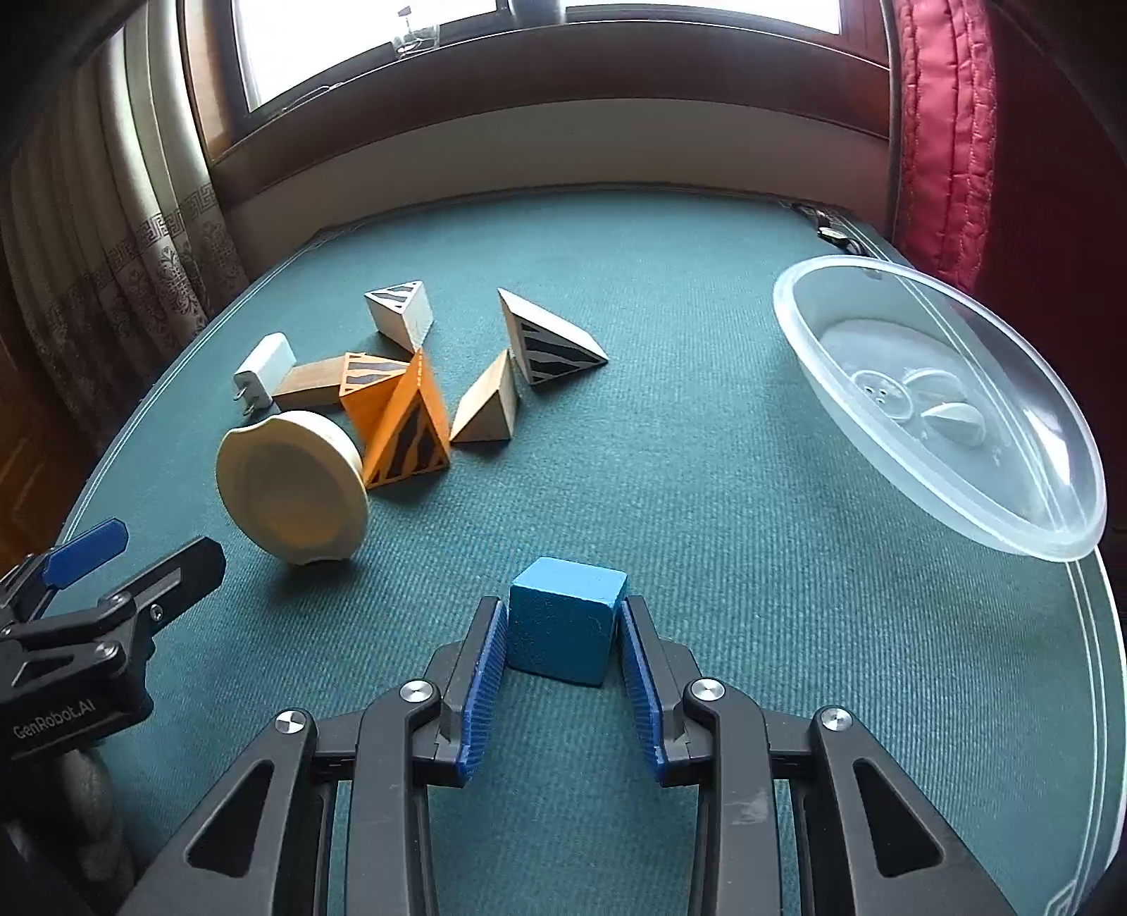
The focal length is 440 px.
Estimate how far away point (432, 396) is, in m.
0.16
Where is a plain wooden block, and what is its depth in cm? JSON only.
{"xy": [487, 409], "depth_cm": 16.9}
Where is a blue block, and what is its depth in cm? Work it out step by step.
Position in the image: (561, 605)
Edge pixels: (509, 608), (614, 631)
Size in the image = sqrt((614 - 509)^2 + (631 - 608)^2) = 107 px
Real size ≈ 3.0 cm
Distance from the camera = focal length * real size / size in the image = 440 * 3.0 / 107 = 12.3 cm
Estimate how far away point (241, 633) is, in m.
0.14
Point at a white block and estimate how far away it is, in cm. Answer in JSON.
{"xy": [401, 310], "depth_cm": 21.2}
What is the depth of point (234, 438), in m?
0.12
